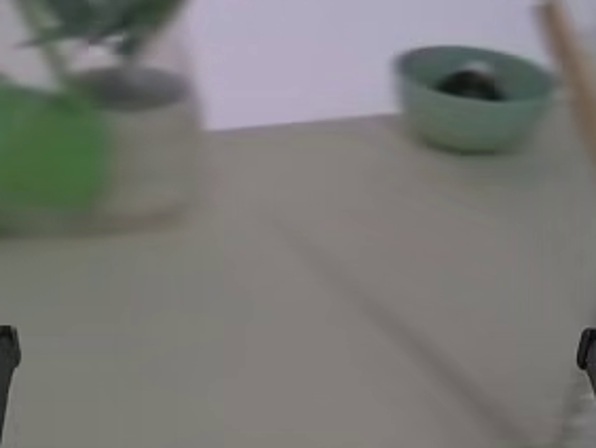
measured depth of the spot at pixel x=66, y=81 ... 495 millimeters.
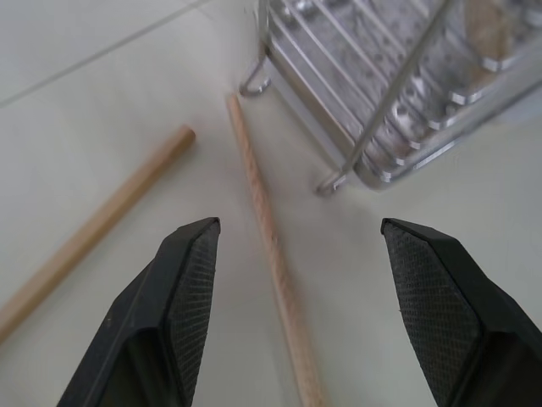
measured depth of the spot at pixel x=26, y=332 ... 121 millimeters.
